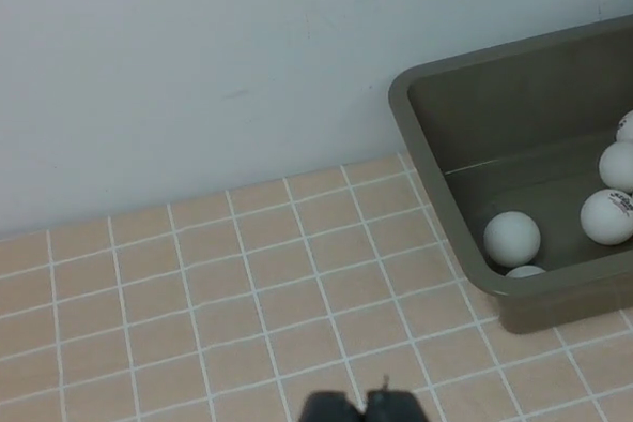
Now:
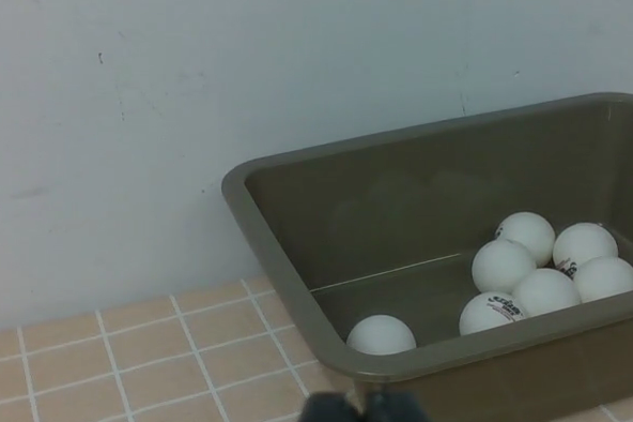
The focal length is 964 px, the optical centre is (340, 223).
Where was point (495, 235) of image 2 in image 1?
[618, 126]
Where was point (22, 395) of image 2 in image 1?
[237, 253]
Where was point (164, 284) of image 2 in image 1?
[336, 156]
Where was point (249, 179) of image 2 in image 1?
[410, 88]
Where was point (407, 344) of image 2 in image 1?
[533, 242]
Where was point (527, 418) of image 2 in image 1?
[623, 304]
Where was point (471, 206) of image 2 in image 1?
[597, 99]
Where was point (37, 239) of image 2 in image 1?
[241, 127]
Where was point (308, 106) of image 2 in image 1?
[462, 21]
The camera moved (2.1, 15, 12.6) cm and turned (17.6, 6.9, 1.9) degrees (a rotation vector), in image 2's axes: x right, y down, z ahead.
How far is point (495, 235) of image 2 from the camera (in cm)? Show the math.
In image 1: (618, 126)
Lens distortion: small
Corrected for the turn = (618, 126) rotated by (-17.6, -6.9, -1.9) degrees = (500, 417)
Shift in y = 417 - 235 = 182 px
Pixels from centre = 417 - 223 = 194 px
Depth = (focal length × move down - pixels from centre × move ahead) / shift = (964 × 15 - 194 × 12.6) / 182 = (14460 - 2444.4) / 182 = 12015.6 / 182 = 66.0 cm
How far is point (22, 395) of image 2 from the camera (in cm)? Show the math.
In image 1: (237, 253)
Lens distortion: small
Corrected for the turn = (237, 253) rotated by (-17.6, -6.9, -1.9) degrees = (113, 572)
Shift in y = 572 - 395 = 177 px
Pixels from centre = 572 - 223 = 349 px
Depth = (focal length × move down - pixels from centre × move ahead) / shift = (964 × 15 - 349 × 12.6) / 177 = (14460 - 4397.4) / 177 = 10062.6 / 177 = 56.9 cm
